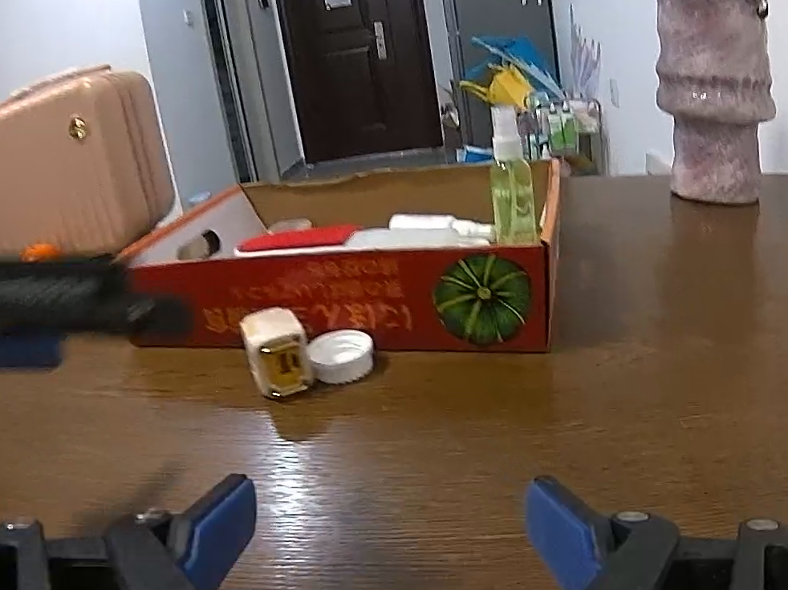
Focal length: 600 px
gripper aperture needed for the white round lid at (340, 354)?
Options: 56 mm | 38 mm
38 mm
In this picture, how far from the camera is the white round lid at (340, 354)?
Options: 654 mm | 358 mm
358 mm
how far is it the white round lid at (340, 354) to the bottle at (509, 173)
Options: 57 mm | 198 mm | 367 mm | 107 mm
198 mm
